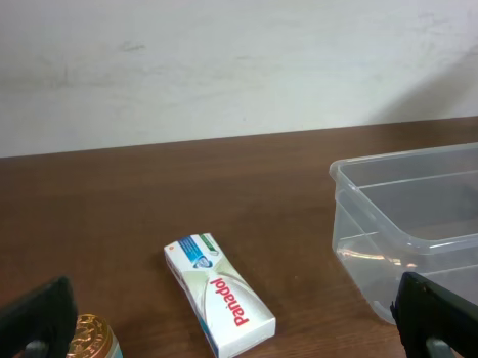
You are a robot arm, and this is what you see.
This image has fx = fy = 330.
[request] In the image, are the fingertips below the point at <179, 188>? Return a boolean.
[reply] True
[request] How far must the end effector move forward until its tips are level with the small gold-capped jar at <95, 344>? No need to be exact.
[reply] 7 cm
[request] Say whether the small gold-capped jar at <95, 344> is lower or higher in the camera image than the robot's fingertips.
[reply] Lower
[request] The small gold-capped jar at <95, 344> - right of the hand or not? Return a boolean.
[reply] False
